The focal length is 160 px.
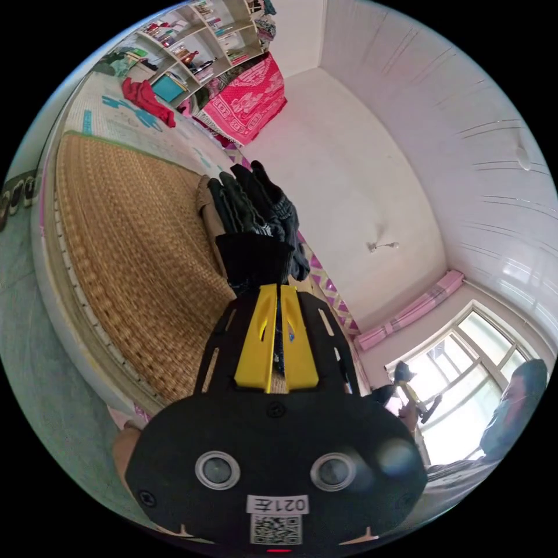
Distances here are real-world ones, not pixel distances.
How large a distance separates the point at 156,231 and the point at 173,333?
0.609 feet

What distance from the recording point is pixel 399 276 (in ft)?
8.08

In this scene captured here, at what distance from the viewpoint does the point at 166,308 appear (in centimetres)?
18.8

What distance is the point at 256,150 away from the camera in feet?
6.99

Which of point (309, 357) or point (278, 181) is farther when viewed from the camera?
point (278, 181)

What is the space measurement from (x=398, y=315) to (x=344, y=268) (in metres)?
1.35

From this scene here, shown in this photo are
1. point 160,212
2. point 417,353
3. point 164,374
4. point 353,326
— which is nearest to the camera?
point 164,374

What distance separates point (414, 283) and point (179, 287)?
3478mm

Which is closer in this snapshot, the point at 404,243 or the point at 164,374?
the point at 164,374

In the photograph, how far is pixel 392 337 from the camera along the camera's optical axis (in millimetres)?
2408

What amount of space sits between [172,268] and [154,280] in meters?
0.05

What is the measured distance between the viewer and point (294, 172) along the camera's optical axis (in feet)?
7.12

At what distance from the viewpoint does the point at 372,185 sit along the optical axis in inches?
80.27

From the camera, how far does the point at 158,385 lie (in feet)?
0.41

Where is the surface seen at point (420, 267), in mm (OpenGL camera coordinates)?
(2576, 316, -2348)

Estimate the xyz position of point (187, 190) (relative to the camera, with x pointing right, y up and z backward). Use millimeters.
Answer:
(-287, 287, -409)

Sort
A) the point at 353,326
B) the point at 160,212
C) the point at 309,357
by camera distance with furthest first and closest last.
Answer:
the point at 353,326
the point at 160,212
the point at 309,357

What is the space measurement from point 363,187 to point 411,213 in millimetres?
970

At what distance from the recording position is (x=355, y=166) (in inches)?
78.20

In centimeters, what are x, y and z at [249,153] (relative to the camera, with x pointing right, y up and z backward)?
(-50.8, 214.5, -216.8)

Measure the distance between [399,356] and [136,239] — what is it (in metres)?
3.09

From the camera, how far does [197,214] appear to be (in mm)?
398

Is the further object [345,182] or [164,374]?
[345,182]
